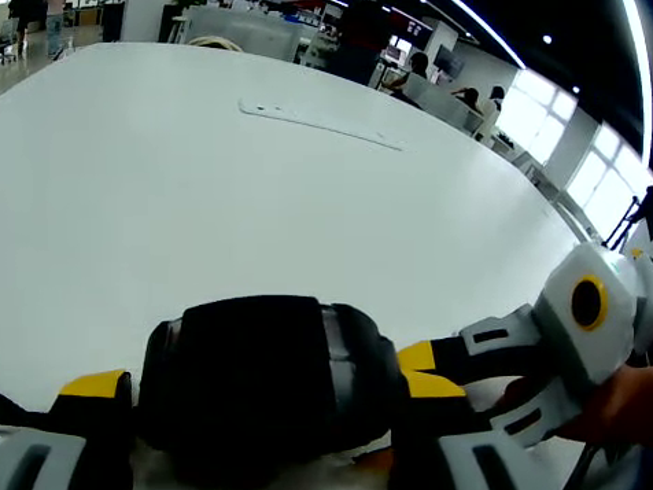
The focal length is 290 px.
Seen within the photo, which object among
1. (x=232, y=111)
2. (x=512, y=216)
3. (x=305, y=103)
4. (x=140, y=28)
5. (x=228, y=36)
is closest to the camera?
(x=232, y=111)

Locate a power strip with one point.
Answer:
(321, 124)

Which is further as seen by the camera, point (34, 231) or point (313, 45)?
point (313, 45)

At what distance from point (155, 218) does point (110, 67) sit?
0.484 m

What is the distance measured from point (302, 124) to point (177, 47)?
59.8 cm

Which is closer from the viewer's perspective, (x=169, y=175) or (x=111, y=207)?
(x=111, y=207)

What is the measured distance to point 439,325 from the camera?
0.217m

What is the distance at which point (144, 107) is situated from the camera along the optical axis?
0.285 meters

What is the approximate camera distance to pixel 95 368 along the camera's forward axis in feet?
0.314

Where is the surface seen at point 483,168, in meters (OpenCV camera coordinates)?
(0.520, -0.243, 0.822)

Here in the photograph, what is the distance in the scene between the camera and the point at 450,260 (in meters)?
0.296

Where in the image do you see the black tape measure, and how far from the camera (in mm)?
(253, 383), 59 mm

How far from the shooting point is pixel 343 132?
444 mm

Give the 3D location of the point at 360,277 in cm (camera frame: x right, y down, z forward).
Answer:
(2.6, 2.5, 21.8)

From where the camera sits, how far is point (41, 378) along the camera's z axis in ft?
0.247

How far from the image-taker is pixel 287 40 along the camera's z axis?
927 mm

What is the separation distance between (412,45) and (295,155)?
3751 mm

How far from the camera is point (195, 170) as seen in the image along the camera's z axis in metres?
0.230

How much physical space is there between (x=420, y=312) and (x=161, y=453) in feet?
0.650
